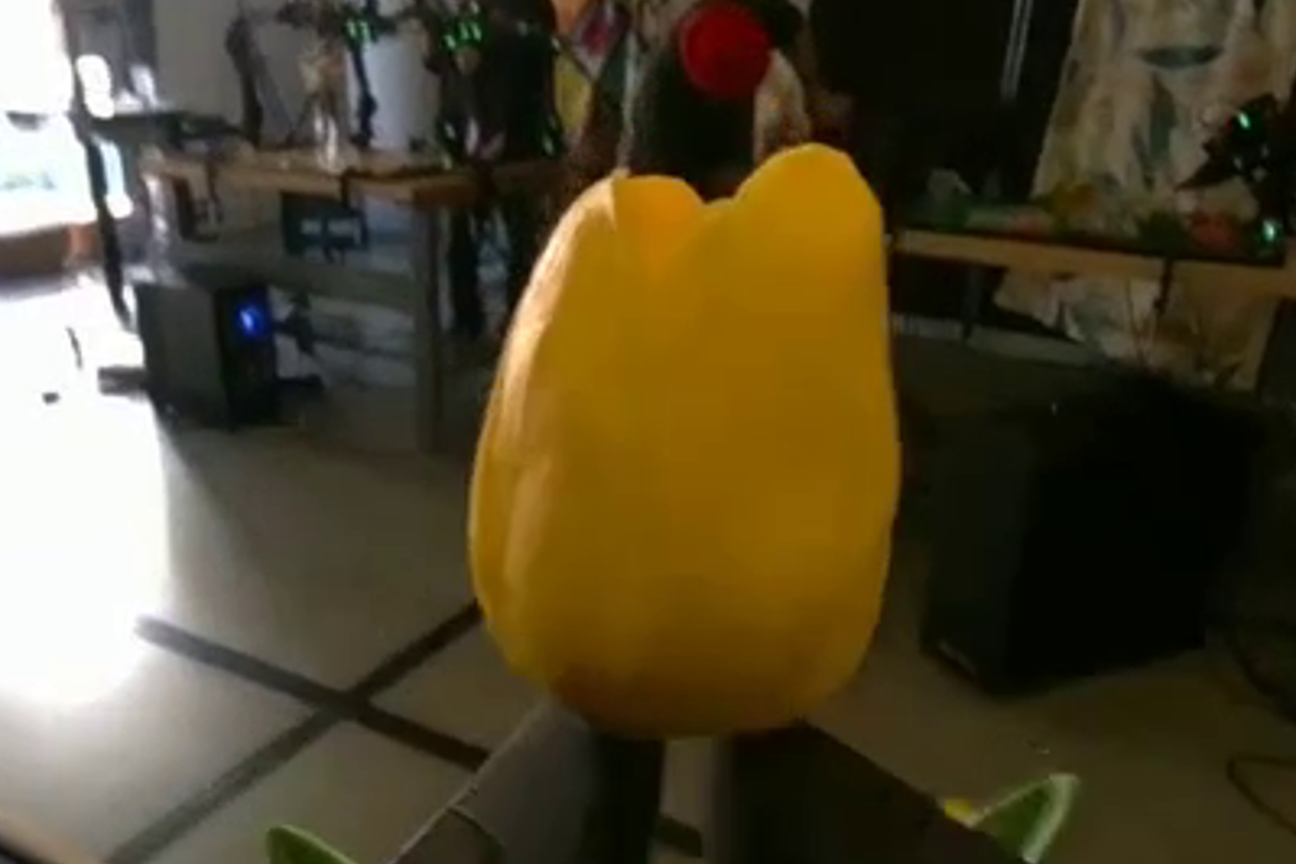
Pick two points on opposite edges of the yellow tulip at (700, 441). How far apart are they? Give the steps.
True span ≈ 3.5 cm
Edge pixels: (479, 441), (898, 441)
Span in the image = 898 - 479 = 419 px
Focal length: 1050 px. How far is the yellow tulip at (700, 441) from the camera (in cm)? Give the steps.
Depth = focal length × true span / span in the image = 1050 × 3.5 / 419 = 8.8 cm
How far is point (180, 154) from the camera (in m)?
3.62
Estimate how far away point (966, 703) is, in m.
2.28
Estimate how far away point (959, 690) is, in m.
2.32
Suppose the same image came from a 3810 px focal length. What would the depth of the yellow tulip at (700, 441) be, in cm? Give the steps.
Depth = focal length × true span / span in the image = 3810 × 3.5 / 419 = 31.8 cm
